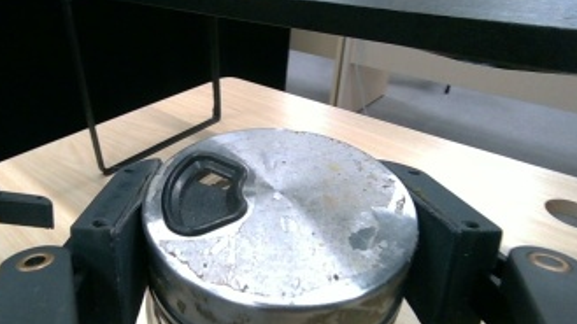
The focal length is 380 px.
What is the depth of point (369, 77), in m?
2.02
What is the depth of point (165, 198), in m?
0.08
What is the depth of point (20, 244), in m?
0.35
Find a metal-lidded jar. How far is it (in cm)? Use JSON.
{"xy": [281, 216], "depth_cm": 7.9}
